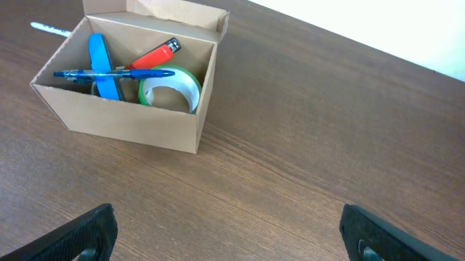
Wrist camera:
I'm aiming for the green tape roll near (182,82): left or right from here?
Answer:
In the photo, the green tape roll near (182,82) is found to the left of the gripper.
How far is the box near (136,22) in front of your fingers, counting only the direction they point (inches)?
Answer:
The approach depth from the fingertips to the box near (136,22) is about 12 inches.
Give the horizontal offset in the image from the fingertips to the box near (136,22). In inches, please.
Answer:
The horizontal offset in the image from the tool tip to the box near (136,22) is 6 inches to the left.
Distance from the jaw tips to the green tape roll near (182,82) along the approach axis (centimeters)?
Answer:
The approach depth from the fingertips to the green tape roll near (182,82) is about 29 centimeters.
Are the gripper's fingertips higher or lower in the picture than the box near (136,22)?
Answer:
The gripper's fingertips are lower in the picture.
